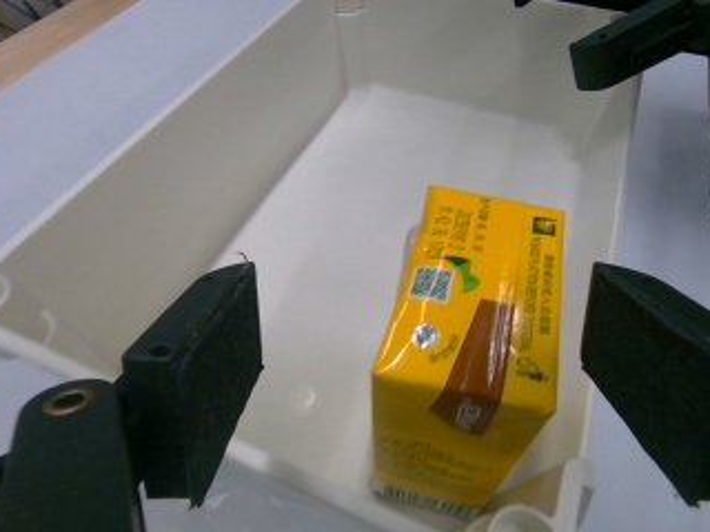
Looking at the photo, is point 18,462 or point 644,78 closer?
point 18,462

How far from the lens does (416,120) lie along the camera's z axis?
1.096 ft

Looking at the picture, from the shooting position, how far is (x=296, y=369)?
0.22 metres

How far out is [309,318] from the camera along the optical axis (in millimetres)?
239

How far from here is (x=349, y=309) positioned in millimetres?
241

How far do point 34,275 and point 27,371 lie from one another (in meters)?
0.08

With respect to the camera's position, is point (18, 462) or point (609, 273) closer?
point (18, 462)

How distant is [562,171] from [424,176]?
88mm

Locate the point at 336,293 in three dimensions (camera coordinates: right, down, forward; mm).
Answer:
(-9, 14, 247)

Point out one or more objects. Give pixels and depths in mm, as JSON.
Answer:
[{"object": "carton", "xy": [471, 342], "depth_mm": 113}]

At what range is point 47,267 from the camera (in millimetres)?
177

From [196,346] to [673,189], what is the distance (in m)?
0.32

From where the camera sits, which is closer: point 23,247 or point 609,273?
point 609,273

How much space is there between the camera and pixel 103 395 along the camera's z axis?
66 millimetres

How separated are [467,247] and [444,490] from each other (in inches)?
3.36

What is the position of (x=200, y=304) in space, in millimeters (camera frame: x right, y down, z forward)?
(-26, 7, 82)

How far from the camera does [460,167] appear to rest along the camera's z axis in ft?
1.00

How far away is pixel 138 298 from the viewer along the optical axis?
22.0 cm
